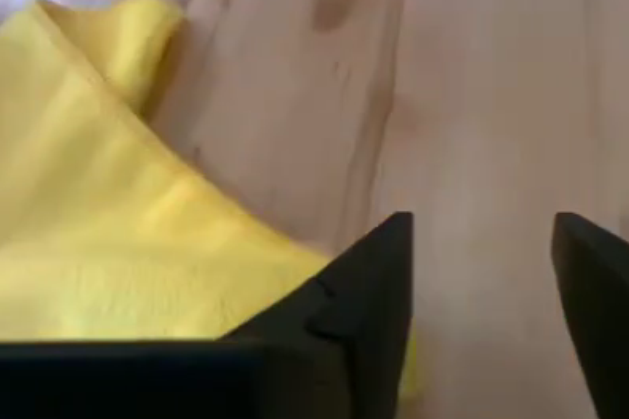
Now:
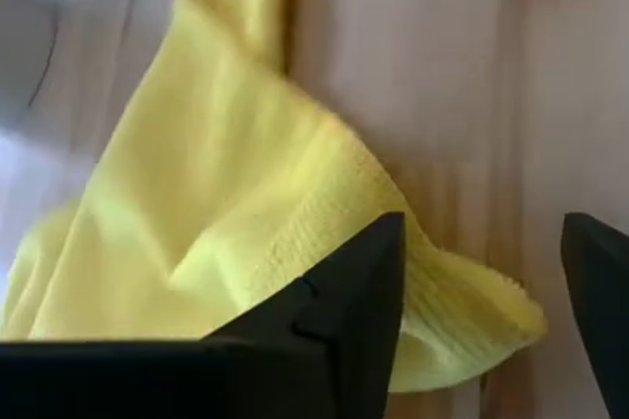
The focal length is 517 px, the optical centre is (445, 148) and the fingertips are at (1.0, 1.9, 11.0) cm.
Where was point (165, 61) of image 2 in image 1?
out of view
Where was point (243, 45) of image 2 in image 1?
[105, 80]
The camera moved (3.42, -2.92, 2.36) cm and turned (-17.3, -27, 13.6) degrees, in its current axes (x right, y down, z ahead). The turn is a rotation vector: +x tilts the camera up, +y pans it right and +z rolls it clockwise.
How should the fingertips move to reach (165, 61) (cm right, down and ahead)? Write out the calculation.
Same point in image 1: out of view, so can't triangulate
Estimated depth ≈ 21.7 cm
Right of the camera ≈ -11.9 cm
Down from the camera ≈ -3.7 cm
From the fingertips = (right, down, depth) - fingertips = (-11.9, -3.7, 21.7) - (1.0, 1.9, 11.0) = (-12.9, -5.6, 10.7) cm
Would the fingertips close on that exact spot? no
